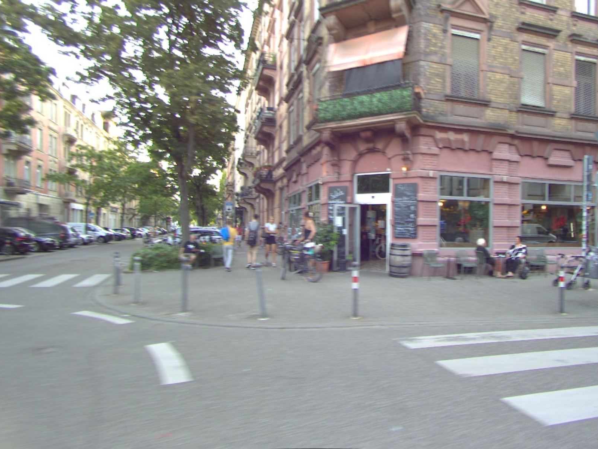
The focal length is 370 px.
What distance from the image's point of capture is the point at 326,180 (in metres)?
12.5

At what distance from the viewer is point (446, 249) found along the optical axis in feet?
36.6

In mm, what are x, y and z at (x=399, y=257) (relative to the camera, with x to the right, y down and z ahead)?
(2897, 920, 10377)

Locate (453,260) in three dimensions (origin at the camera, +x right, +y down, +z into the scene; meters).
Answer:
(4.84, 1.10, 11.22)

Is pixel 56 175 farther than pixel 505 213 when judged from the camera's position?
Yes

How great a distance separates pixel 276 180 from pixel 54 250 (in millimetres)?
14009

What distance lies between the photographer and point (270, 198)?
24947mm

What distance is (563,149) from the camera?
12.5 metres

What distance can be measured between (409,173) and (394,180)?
474 millimetres

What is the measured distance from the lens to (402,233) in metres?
11.1

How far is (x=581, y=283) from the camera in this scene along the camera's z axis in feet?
30.9

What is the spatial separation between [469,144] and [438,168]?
136 centimetres

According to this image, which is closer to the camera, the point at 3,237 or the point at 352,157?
the point at 352,157

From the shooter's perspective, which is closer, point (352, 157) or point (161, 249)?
point (352, 157)

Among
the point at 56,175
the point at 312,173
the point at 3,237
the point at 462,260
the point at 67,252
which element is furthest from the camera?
the point at 56,175

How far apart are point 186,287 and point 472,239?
8754 mm

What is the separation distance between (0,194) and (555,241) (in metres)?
37.4

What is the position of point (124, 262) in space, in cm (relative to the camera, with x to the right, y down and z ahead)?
(-766, 161, 1668)

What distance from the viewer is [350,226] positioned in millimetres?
12229

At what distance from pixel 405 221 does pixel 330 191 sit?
271 cm

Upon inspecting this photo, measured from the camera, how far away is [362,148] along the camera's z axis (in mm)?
11961

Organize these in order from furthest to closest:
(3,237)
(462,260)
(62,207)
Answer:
(62,207) → (3,237) → (462,260)

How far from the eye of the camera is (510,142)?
11.9m
